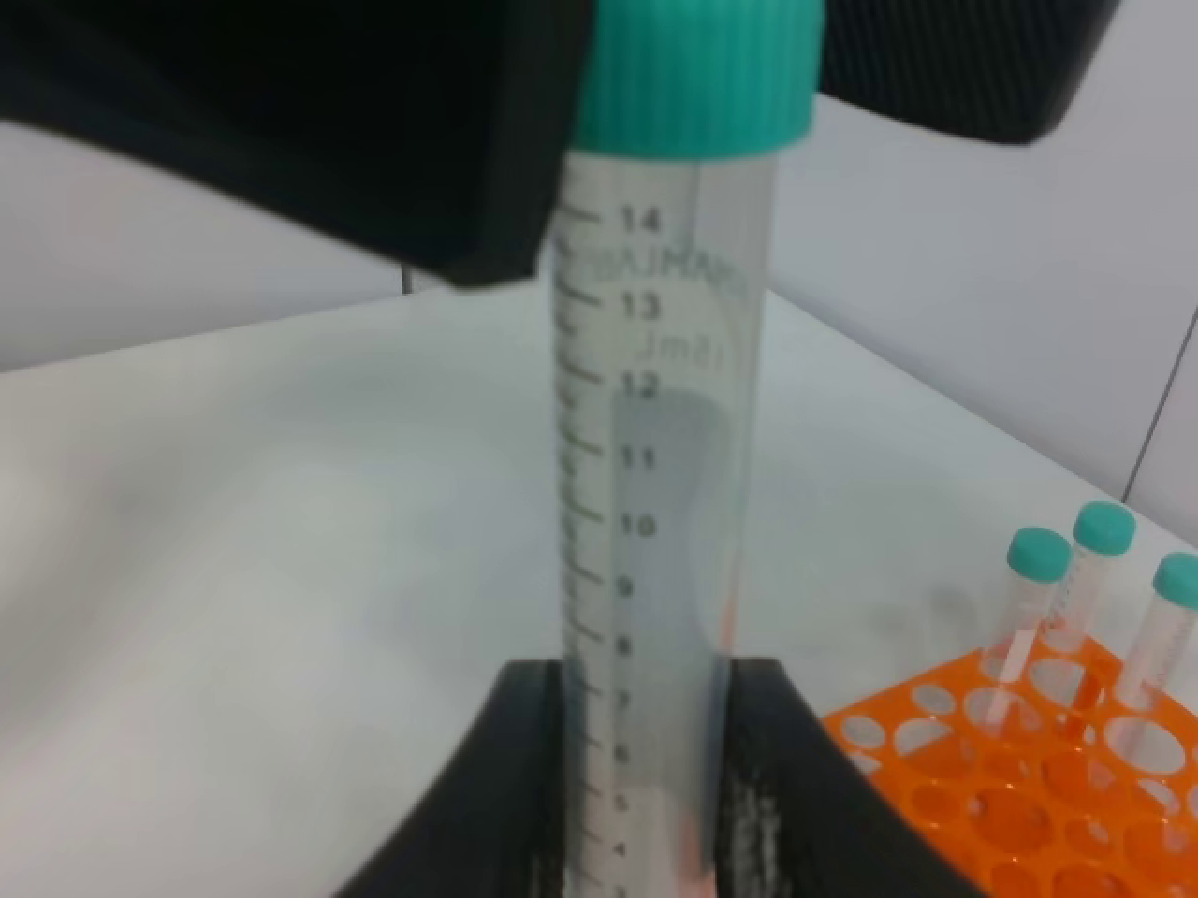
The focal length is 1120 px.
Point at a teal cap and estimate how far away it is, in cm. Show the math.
Pixel: (1037, 556)
Edges: (1031, 578), (1047, 530)
Size in the image = sqrt((1047 - 1031)^2 + (578 - 530)^2) = 51 px
True size: about 1.9 cm
Depth = focal length * true size / size in the image = 1120 * 1.9 / 51 = 41.7 cm
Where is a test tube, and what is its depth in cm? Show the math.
Pixel: (1105, 532)
Edges: (1049, 647), (1116, 504)
Size in the image = sqrt((1116 - 1049)^2 + (647 - 504)^2) = 158 px
True size: about 6.4 cm
Depth = focal length * true size / size in the image = 1120 * 6.4 / 158 = 45.4 cm
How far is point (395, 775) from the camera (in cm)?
45.4
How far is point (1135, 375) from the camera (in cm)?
63.9
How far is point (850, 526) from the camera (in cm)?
62.3
